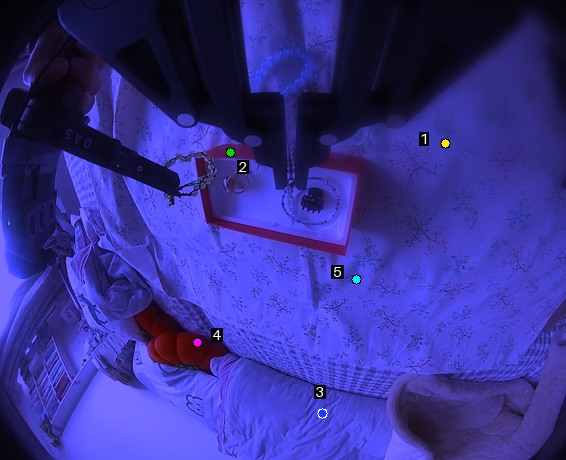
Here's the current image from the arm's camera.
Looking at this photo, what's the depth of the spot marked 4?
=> Depth: 701 mm.
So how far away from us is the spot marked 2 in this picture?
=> It's 219 mm away.
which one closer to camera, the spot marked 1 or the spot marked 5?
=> The spot marked 1, it seems.
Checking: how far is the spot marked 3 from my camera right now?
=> Depth: 481 mm.
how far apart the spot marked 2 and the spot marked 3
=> Close to 684 mm.
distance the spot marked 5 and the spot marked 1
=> 227 mm
